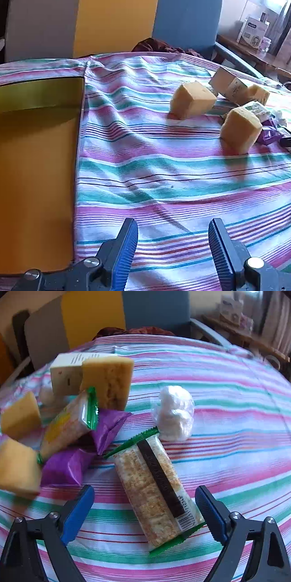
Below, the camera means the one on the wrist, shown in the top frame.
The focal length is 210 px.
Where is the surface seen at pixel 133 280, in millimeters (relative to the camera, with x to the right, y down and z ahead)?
(-14, 115, 150)

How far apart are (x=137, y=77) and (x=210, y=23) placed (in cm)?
82.5

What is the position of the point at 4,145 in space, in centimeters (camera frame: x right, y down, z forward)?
(-20.5, -0.7, 24.6)

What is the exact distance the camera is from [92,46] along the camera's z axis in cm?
90.4

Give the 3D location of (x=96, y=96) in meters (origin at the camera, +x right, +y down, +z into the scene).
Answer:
(-0.086, -0.086, 0.344)

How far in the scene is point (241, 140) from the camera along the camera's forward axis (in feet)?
0.96

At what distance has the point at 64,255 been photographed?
160mm

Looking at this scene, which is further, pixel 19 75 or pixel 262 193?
pixel 19 75

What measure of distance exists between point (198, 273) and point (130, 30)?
1.02 meters

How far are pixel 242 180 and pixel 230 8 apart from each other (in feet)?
4.83

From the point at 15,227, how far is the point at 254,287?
213 mm

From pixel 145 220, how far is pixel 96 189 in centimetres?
6.3

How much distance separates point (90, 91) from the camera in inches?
13.82

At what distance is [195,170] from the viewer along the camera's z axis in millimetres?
260

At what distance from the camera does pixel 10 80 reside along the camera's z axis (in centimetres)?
38.3

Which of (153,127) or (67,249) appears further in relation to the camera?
(153,127)

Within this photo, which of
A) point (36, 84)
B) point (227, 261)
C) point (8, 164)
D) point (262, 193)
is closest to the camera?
point (227, 261)

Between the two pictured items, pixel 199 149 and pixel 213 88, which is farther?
pixel 213 88

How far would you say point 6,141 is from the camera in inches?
9.87

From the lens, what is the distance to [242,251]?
77 millimetres

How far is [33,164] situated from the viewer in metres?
0.23

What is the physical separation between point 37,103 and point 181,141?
0.803 feet

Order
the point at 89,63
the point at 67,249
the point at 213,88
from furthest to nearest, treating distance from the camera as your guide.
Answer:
1. the point at 89,63
2. the point at 213,88
3. the point at 67,249
